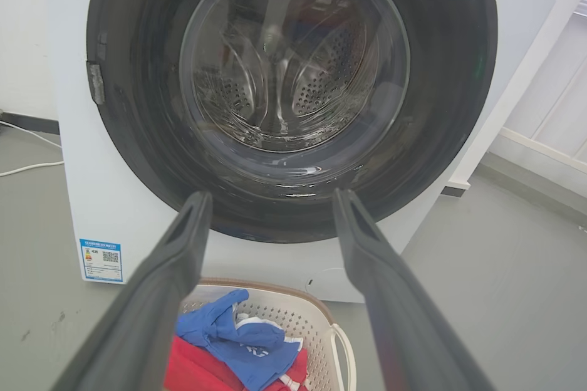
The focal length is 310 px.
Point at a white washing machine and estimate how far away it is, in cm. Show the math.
Location: (270, 82)
Edge pixels: (61, 131), (471, 131)
Span in pixels = 471 − 61 = 410 px
Physical span ≈ 56.2 cm
Distance = focal length × physical span / span in pixels = 310 × 56.2 / 410 = 42.5 cm
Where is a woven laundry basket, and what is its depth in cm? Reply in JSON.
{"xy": [280, 304], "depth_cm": 55.5}
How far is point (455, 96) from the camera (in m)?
0.395
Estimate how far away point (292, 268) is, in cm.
61.5
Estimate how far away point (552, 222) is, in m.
1.360
